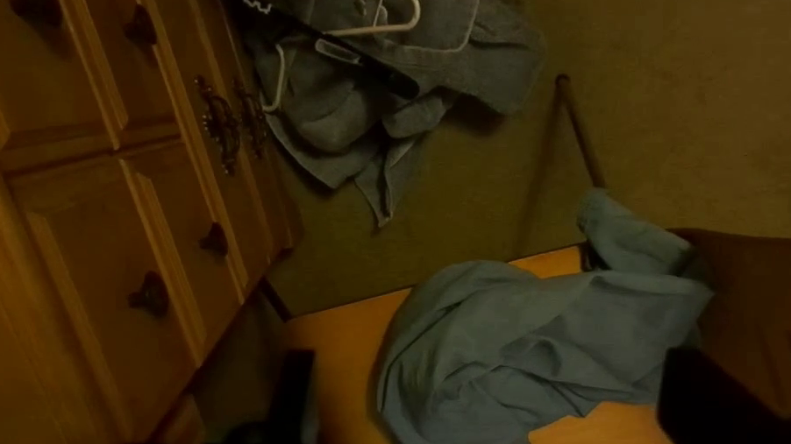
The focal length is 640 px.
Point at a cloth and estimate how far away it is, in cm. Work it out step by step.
Location: (518, 347)
Edge pixels: (389, 433), (690, 248)
Apparent size = √((690 − 389)² + (433 − 248)²) = 353 px
Actual size ≈ 34.5 cm
Depth = focal length × actual size / apparent size = 640 × 34.5 / 353 = 62.5 cm
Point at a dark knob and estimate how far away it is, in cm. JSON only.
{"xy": [147, 299], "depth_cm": 41.5}
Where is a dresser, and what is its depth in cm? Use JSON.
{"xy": [54, 224], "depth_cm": 34.5}
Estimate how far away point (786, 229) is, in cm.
103.6
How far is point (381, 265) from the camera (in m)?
1.075
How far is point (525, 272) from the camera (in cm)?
63.7
